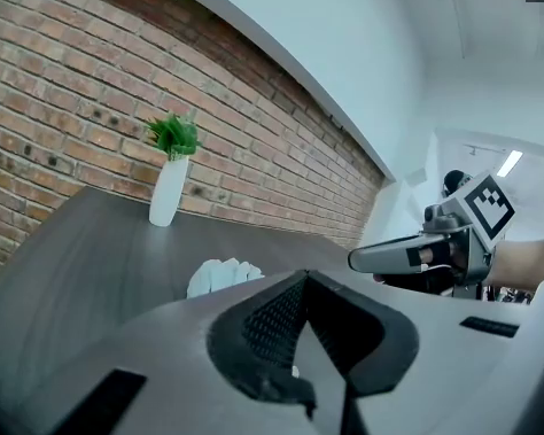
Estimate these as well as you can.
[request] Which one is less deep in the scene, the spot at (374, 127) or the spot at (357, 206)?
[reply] Looks like the spot at (374, 127).
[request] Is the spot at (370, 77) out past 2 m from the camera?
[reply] No.
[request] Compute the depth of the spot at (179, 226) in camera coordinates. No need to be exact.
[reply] That's 0.52 m.
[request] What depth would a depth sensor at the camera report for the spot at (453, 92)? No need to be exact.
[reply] Approximately 0.90 m.
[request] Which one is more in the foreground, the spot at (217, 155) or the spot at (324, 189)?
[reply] The spot at (217, 155) is nearer the lens.
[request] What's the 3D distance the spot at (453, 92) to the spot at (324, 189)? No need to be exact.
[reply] About 1.96 m apart.
